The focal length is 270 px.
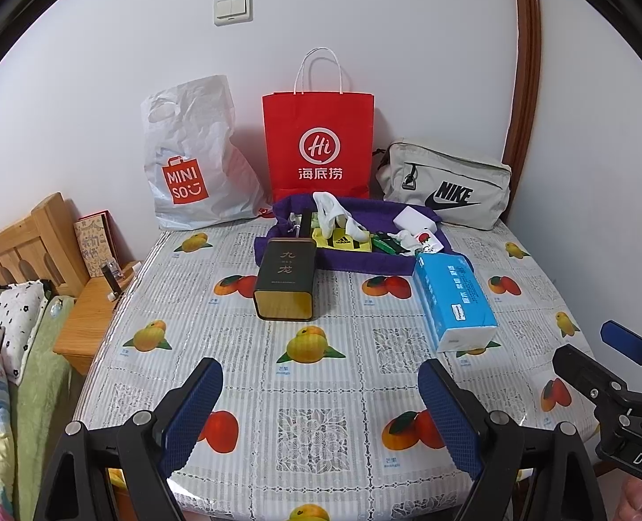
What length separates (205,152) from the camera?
0.45m

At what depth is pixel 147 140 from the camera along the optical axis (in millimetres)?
416

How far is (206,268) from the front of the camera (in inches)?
18.65

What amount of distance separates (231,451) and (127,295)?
1.169 ft

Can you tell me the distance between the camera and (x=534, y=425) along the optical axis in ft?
0.75

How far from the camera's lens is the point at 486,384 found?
11.49 inches

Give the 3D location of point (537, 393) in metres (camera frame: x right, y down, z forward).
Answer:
(0.315, 0.182, 0.264)

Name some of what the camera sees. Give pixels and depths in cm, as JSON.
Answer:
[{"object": "table", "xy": [325, 378], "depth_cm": 31.1}]

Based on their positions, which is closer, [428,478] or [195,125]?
[428,478]

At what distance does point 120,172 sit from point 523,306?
104.8cm

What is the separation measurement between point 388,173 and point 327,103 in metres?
0.23

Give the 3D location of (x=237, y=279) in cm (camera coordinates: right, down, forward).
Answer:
(-14.3, 3.1, 45.2)

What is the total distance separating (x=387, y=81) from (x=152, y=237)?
2.690ft

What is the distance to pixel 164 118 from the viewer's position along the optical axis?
38.9 cm

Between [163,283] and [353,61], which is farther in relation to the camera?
[353,61]

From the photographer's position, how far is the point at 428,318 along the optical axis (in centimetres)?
37.6

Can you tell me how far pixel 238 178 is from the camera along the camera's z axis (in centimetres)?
52.9

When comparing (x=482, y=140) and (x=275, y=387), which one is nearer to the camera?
(x=275, y=387)
